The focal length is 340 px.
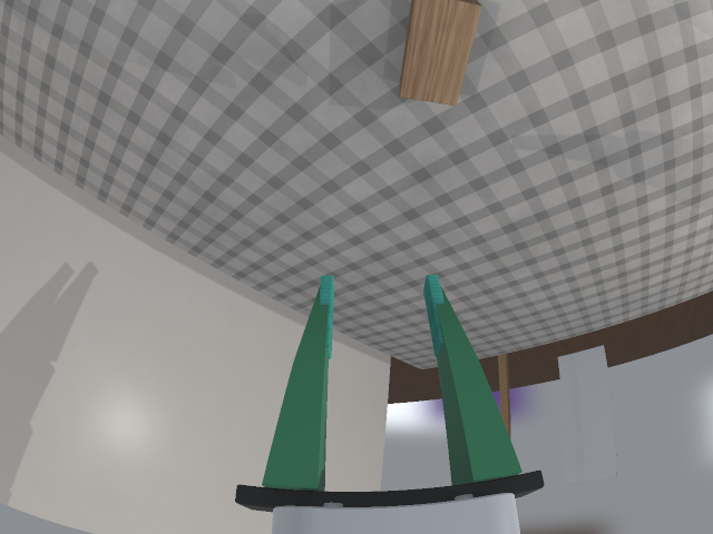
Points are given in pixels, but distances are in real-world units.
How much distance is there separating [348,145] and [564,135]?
18.2 centimetres

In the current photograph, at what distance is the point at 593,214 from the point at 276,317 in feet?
1.841

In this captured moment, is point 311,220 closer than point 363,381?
Yes

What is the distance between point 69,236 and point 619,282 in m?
0.820

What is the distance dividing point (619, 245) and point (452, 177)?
0.244 meters

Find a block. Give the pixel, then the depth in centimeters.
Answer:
(438, 49), 17.1 centimeters

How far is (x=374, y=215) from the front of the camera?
1.121 feet

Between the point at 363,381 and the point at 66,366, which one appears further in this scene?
the point at 363,381

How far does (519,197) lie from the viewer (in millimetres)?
295

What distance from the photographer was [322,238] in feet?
1.258

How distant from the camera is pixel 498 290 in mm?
443

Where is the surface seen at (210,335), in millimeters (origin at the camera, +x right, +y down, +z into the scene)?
(-248, 116, 532)

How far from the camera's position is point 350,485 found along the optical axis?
0.637 m

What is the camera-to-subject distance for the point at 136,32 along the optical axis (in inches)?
7.00

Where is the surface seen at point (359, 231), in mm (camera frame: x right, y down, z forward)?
(3, -38, 367)

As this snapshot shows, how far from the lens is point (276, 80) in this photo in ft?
0.728

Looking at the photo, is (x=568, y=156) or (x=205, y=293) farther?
(x=205, y=293)

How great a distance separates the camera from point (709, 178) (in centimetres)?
21.3
